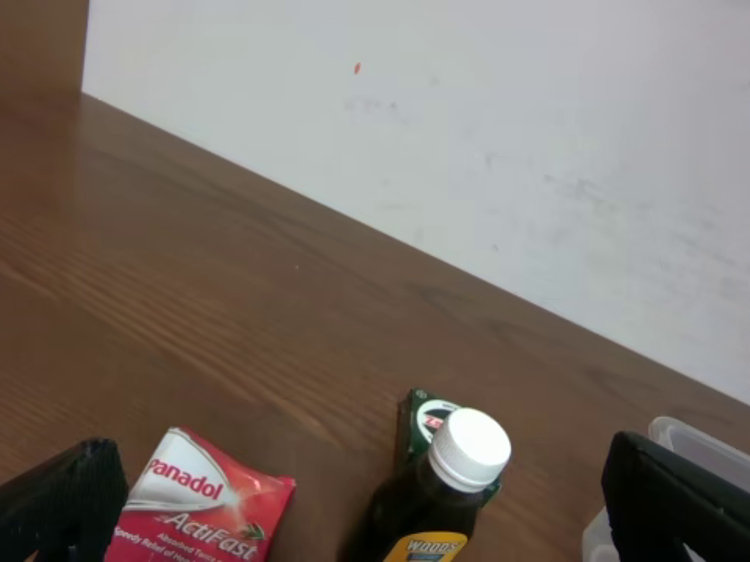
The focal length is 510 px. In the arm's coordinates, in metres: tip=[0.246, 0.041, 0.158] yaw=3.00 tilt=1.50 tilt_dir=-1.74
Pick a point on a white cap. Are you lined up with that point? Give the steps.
White cap: at (471, 447)
Spot straight below the gripper: below the picture
Offset right in the picture ≈ 0.075 m
Offset up in the picture ≈ 0.077 m
Picture right, in the arm's axes = (cos(yaw), sin(yaw)) = (cos(3.00), sin(3.00)) = (-0.990, 0.141)
Picture up, in the arm's axes = (-sin(yaw), cos(yaw)) = (-0.141, -0.990)
Move = offset right * picture right + offset up * picture up = 0.075 * (-0.990, 0.141) + 0.077 * (-0.141, -0.990) = (-0.085, -0.066) m
New position = tip + move = (0.246, 0.041) + (-0.085, -0.066) = (0.161, -0.025) m
Distance to move = sqrt((-0.085)^2 + (-0.066)^2) = 0.108 m
Lined up (within 0.02 m)? 0.108 >= 0.02, so no
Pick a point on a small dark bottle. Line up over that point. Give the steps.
Small dark bottle: at (416, 525)
Spot straight below the gripper: below the picture
Offset right in the picture ≈ 0.070 m
Offset up in the picture ≈ 0.069 m
Picture right, in the arm's axes = (cos(yaw), sin(yaw)) = (cos(3.00), sin(3.00)) = (-0.990, 0.141)
Picture up, in the arm's axes = (-sin(yaw), cos(yaw)) = (-0.141, -0.990)
Move = offset right * picture right + offset up * picture up = 0.070 * (-0.990, 0.141) + 0.069 * (-0.141, -0.990) = (-0.079, -0.058) m
New position = tip + move = (0.246, 0.041) + (-0.079, -0.058) = (0.167, -0.017) m
Distance to move = sqrt((-0.079)^2 + (-0.058)^2) = 0.098 m
Lined up already (within 0.02 m)? 0.098 >= 0.02, so no
